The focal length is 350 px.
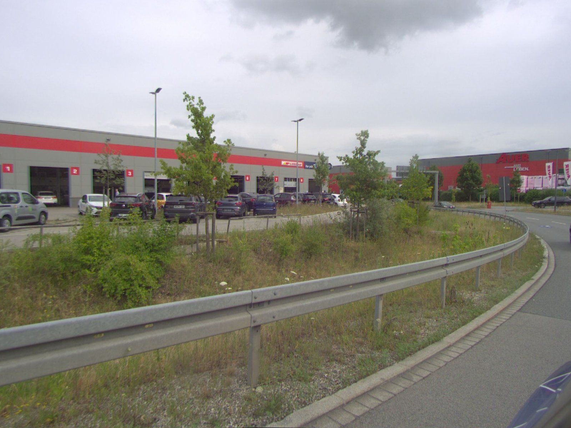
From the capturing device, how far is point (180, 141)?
1312cm

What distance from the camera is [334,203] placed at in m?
33.8

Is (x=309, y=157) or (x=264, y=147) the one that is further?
(x=309, y=157)

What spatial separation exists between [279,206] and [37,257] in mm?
20878

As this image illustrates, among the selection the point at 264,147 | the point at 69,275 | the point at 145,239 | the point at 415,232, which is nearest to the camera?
the point at 69,275

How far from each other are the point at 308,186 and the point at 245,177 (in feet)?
54.8

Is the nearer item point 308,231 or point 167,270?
point 167,270

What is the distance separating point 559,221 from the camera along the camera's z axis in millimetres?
29362

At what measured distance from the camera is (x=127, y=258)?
401 inches

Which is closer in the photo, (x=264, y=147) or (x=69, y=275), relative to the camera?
(x=69, y=275)

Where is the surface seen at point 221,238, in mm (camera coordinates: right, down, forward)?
(-2771, 995, 15047)

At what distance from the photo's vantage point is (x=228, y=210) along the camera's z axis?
22669mm

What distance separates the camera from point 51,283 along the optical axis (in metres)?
9.93

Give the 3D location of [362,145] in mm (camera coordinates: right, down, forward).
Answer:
(4230, -3659, 19809)

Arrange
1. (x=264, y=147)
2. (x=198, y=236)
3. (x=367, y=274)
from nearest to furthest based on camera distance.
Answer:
(x=198, y=236) → (x=367, y=274) → (x=264, y=147)

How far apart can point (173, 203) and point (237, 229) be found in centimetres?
541

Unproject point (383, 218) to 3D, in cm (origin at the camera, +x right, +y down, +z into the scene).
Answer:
(588, 24, 2174)

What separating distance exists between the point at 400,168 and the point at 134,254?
64440 mm

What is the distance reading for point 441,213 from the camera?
157 feet

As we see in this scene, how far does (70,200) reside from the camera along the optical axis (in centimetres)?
3144

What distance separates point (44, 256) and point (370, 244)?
1452 centimetres

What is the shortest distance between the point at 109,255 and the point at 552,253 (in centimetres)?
1553

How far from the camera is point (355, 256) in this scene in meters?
17.8
